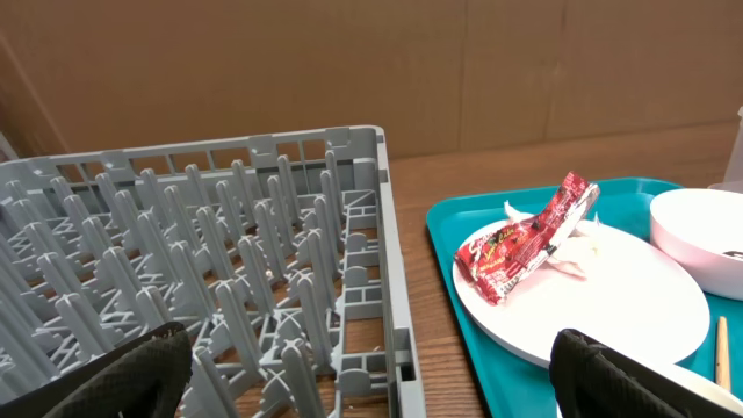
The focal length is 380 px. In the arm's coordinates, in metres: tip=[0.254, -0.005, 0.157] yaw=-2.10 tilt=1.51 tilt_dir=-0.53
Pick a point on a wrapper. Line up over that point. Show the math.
Wrapper: pixel (528, 237)
Spot straight below the gripper: below the image
Gap right in the image ≈ 0.126 m
Gap up in the image ≈ 0.202 m
Image right, in the arm's axes = (cos(yaw), sin(yaw)) = (cos(-2.10), sin(-2.10)) = (-0.505, -0.863)
Image up, in the arm's axes = (-sin(yaw), cos(yaw)) = (0.863, -0.505)
Move = gap right · image right + gap up · image up = 0.126 · (-0.505, -0.863) + 0.202 · (0.863, -0.505) = (0.111, -0.211) m
Target = tip + move = (0.254, -0.005) + (0.111, -0.211) = (0.365, -0.216) m
Distance to move = √(0.111² + (-0.211)²) = 0.238 m
Already lined up (within 0.02 m)? 0.238 ≥ 0.02, so no
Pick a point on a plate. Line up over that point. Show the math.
Plate: pixel (628, 303)
Spot straight below the gripper: below the image
Gap right in the image ≈ 0.196 m
Gap up in the image ≈ 0.158 m
Image right, in the arm's axes = (cos(yaw), sin(yaw)) = (cos(-2.10), sin(-2.10)) = (-0.505, -0.863)
Image up, in the arm's axes = (-sin(yaw), cos(yaw)) = (0.863, -0.505)
Move = gap right · image right + gap up · image up = 0.196 · (-0.505, -0.863) + 0.158 · (0.863, -0.505) = (0.037, -0.249) m
Target = tip + move = (0.254, -0.005) + (0.037, -0.249) = (0.291, -0.254) m
Distance to move = √(0.037² + (-0.249)²) = 0.252 m
Already lined up (within 0.02 m)? 0.252 ≥ 0.02, so no
